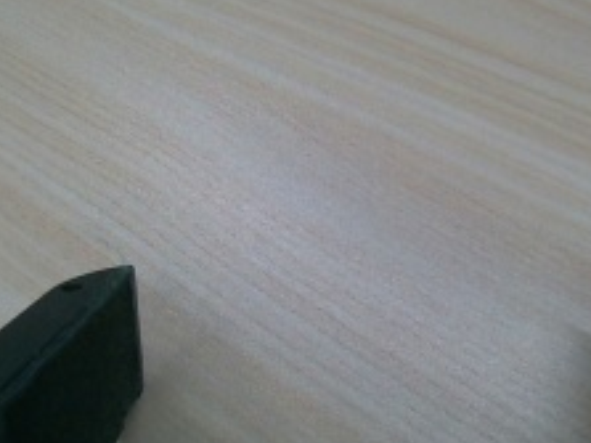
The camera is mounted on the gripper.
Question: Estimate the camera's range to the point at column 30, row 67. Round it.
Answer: 14 cm.

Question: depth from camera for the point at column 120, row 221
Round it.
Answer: 12 cm.

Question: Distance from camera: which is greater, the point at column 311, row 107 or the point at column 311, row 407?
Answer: The point at column 311, row 107.

